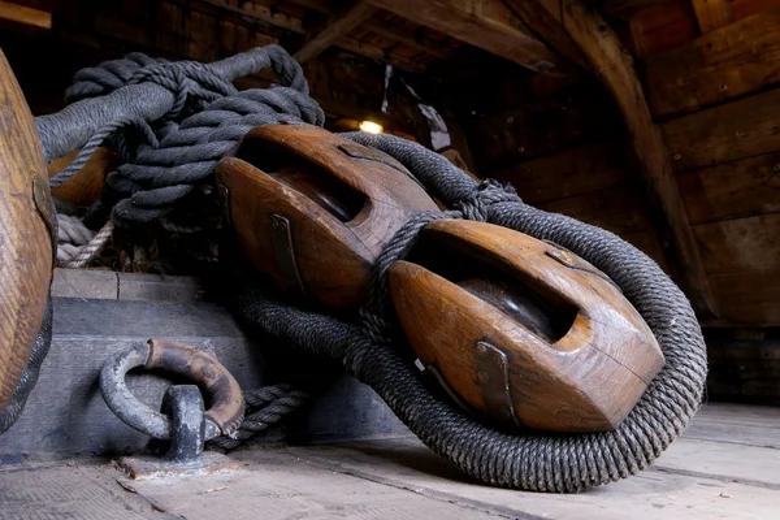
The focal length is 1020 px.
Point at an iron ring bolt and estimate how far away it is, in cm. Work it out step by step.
Pixel: (182, 367)
Edge pixels: (100, 375), (243, 402)
Apparent size = √((243 − 100)² + (402 − 375)²) = 146 px
Actual size ≈ 17.8 cm
Distance = focal length × actual size / apparent size = 1020 × 17.8 / 146 = 124.4 cm
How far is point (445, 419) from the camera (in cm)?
120.3
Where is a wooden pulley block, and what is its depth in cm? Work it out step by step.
Pixel: (521, 329)
Edge pixels: (399, 261), (641, 394)
Apparent size = √((641 − 399)² + (394 − 261)²) = 276 px
Actual size ≈ 30.6 cm
Distance = focal length × actual size / apparent size = 1020 × 30.6 / 276 = 113.1 cm
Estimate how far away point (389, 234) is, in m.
1.31
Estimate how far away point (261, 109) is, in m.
1.62
